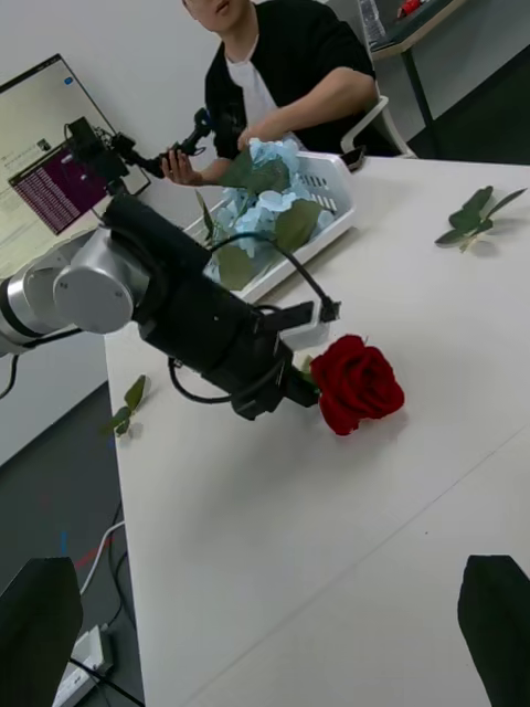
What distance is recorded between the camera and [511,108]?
2.313m

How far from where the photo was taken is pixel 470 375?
0.420m

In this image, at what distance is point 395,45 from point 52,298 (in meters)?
1.754

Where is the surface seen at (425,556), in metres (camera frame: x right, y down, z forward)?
(0.128, 0.154, 0.331)

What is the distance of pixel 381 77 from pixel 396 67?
0.352 ft

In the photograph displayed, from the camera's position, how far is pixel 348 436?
0.450 meters

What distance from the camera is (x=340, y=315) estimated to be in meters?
0.599

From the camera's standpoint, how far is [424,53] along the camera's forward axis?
2485 millimetres

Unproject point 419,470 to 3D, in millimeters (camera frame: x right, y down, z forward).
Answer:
(141, 101, 381)

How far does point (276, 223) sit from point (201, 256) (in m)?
0.357

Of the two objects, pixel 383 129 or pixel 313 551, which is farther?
pixel 383 129

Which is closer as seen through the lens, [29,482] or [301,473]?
[301,473]

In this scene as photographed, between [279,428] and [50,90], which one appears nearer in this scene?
[279,428]

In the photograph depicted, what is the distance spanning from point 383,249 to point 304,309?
0.309 m

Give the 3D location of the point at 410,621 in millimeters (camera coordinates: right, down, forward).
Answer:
(108, 190, 307)

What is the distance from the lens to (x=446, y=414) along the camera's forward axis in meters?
0.405

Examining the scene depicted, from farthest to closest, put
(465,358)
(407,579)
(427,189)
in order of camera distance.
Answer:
(427,189) > (465,358) > (407,579)

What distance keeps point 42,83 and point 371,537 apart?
227.8 centimetres

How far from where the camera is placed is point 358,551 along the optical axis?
0.362m

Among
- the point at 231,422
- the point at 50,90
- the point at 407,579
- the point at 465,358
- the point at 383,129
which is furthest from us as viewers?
the point at 50,90

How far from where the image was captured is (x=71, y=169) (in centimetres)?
199.0

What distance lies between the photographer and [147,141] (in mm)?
2242

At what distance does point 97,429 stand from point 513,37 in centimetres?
342.1
